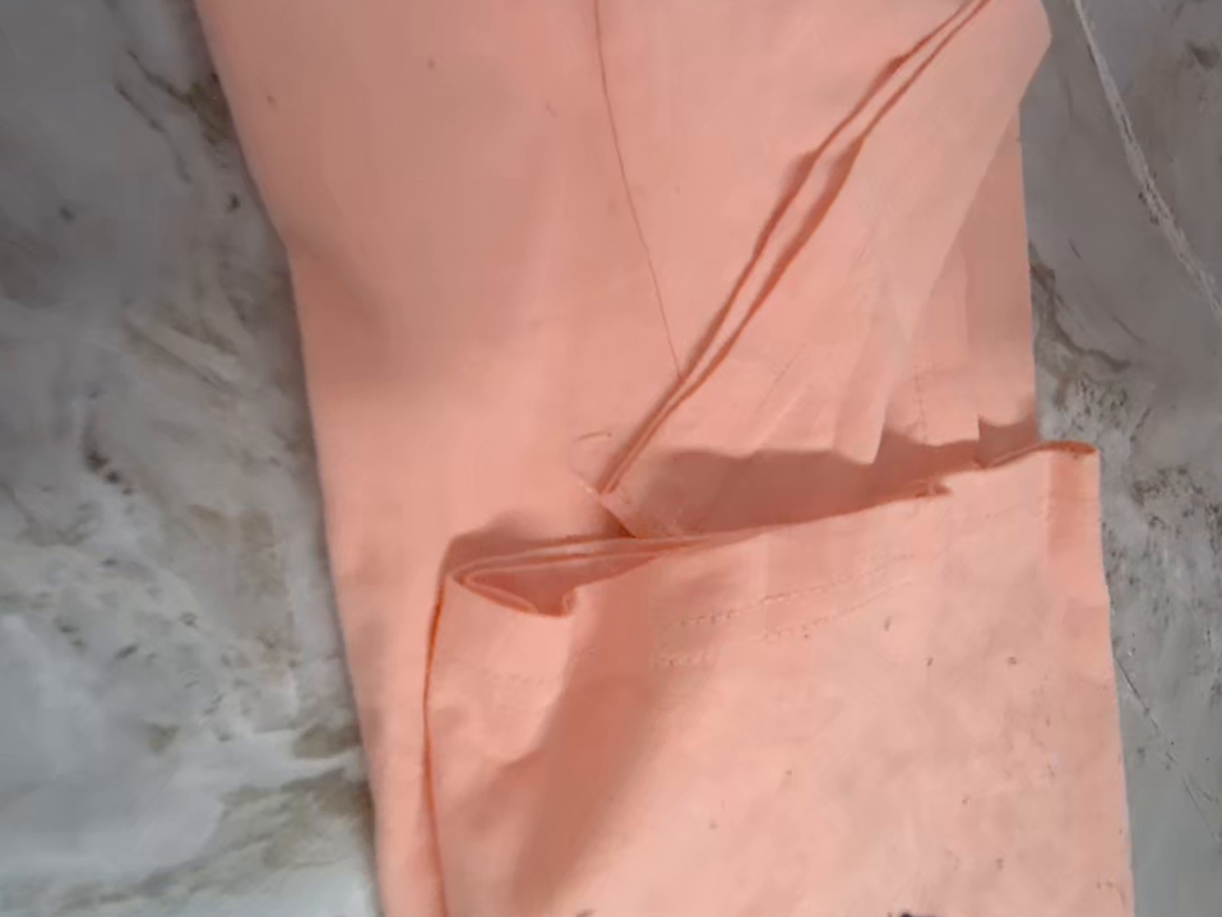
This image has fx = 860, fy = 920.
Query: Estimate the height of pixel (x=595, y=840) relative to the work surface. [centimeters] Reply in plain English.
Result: It's 2.3 centimeters up.
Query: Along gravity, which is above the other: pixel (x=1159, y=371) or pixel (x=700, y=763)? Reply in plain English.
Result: Pixel (x=700, y=763) is higher.
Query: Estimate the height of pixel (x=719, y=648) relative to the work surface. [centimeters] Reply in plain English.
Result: Its height is 2.7 centimeters.
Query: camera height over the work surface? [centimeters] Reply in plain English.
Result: The camera is at 16.7 centimeters.
